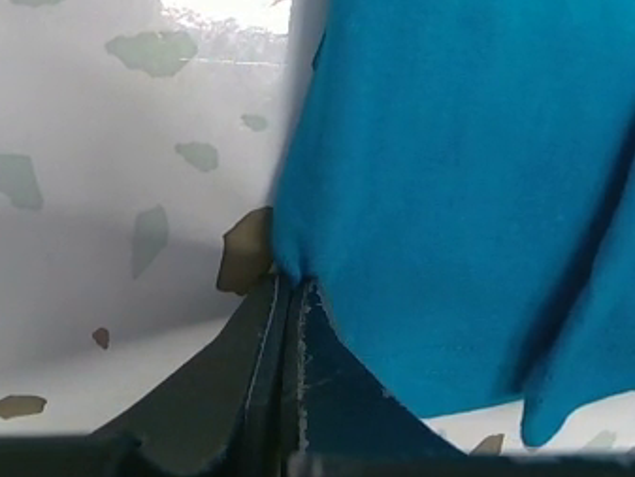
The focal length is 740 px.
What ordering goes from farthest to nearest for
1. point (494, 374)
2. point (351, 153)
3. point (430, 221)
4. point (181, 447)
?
point (494, 374), point (430, 221), point (351, 153), point (181, 447)

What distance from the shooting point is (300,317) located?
117mm

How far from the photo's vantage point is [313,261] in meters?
0.144

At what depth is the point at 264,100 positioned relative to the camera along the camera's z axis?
127mm

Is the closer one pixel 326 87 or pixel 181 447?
pixel 181 447

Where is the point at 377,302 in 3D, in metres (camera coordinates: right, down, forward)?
(0.013, 0.013, 0.160)

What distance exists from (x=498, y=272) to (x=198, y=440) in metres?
0.110

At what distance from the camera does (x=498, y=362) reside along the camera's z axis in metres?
0.189

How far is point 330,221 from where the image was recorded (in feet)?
0.457

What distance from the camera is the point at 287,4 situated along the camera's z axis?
0.387ft

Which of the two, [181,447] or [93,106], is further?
[93,106]

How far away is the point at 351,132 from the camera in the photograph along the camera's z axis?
130mm

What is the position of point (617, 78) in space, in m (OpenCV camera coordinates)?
(0.063, -0.034, 0.150)

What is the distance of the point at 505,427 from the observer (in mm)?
218

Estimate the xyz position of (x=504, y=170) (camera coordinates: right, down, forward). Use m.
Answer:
(0.039, -0.014, 0.153)

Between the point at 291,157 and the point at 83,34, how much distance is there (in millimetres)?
43

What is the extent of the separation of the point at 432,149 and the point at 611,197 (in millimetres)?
55

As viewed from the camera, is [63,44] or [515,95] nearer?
[63,44]

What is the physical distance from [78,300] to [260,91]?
0.168ft

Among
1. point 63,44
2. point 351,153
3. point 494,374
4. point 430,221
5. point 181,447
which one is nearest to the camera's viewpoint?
point 181,447

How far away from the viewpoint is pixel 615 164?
0.165 m

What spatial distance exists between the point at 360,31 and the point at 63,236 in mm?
62
